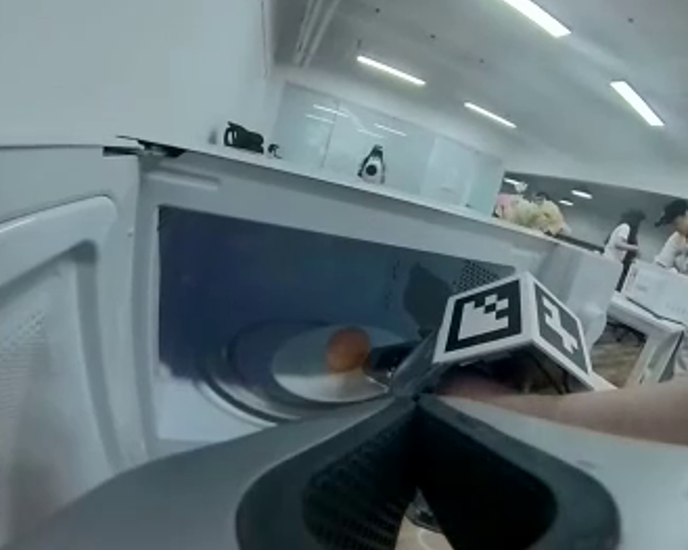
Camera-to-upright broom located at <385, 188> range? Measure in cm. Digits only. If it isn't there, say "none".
none
